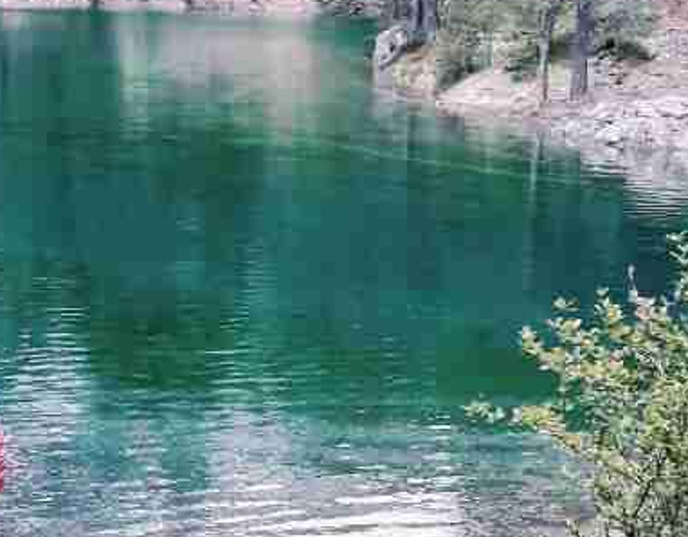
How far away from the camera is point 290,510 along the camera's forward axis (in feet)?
40.5

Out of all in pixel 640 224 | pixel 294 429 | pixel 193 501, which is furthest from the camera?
pixel 640 224

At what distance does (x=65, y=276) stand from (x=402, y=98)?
23929mm

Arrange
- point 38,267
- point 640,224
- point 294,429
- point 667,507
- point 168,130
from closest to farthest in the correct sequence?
point 667,507, point 294,429, point 38,267, point 640,224, point 168,130

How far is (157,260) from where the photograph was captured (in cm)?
2165

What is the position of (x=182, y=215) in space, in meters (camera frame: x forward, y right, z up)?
(24.99, -2.80, 0.92)

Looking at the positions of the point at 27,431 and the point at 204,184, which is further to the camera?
the point at 204,184

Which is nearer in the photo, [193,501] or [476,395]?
[193,501]

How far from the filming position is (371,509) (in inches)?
492

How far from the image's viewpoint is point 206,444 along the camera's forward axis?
1394cm

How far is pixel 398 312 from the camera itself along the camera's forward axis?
1964 cm

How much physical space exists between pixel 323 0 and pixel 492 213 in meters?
34.4

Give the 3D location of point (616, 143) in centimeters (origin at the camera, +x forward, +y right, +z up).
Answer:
(3531, 651, 301)

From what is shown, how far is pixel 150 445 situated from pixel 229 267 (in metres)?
8.07

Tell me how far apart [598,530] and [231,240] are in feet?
60.1

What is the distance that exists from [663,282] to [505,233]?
12.0 ft

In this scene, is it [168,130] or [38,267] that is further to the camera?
[168,130]

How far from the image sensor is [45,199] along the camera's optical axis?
25625mm

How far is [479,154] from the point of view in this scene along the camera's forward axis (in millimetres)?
33181

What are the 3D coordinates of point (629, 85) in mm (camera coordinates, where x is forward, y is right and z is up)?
(39062, 7541, 4867)

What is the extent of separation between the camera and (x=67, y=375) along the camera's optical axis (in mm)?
15810

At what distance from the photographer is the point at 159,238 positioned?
909 inches

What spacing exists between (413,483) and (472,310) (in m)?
6.97
